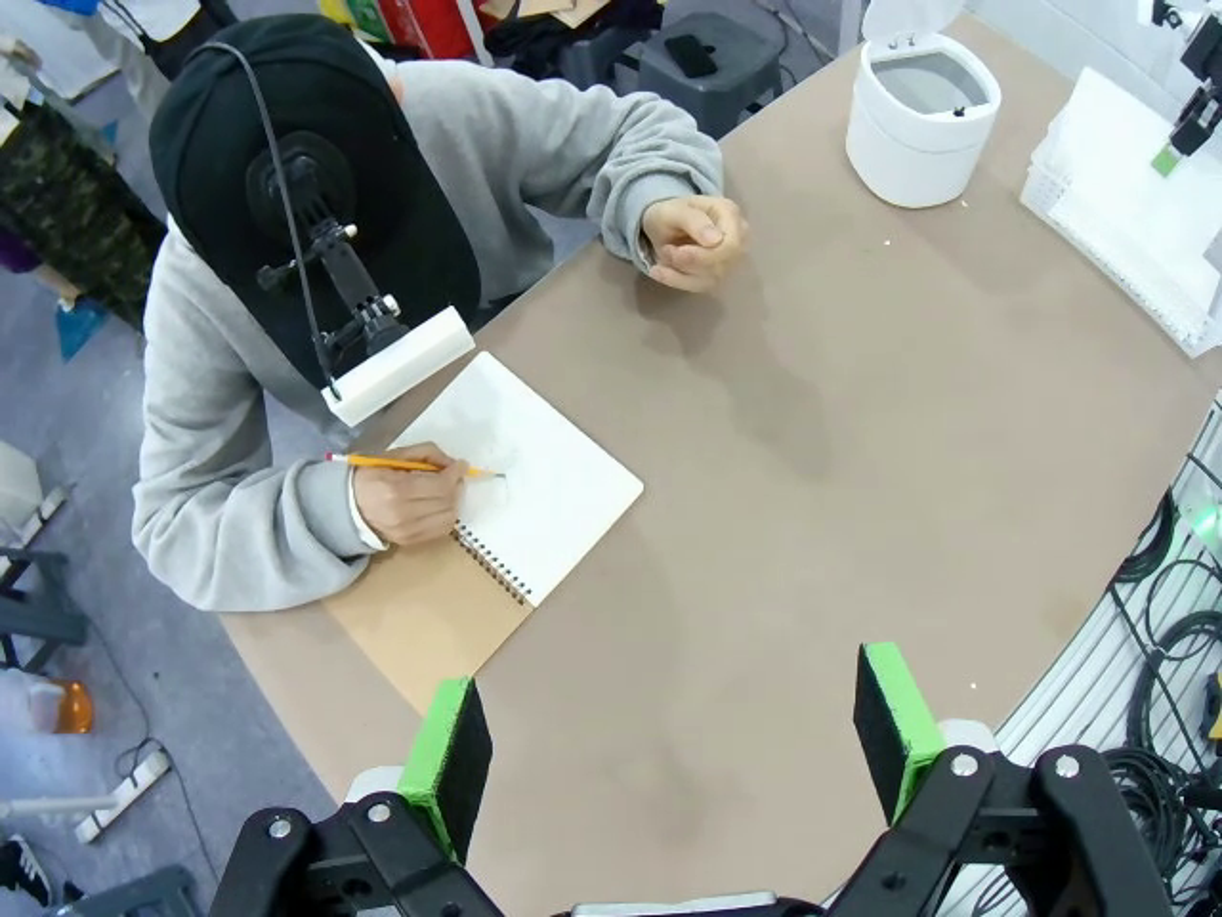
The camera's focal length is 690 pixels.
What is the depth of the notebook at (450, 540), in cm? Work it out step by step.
True size ≈ 28.1 cm
Edge pixels: (356, 641), (565, 419)
Size in pixels = √((565 - 356)² + (641 - 419)²) = 305 px
Depth = focal length × true size / size in pixels = 690 × 28.1 / 305 = 63.6 cm
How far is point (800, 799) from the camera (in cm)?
50.3
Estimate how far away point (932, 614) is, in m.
0.530
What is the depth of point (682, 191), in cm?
59.0
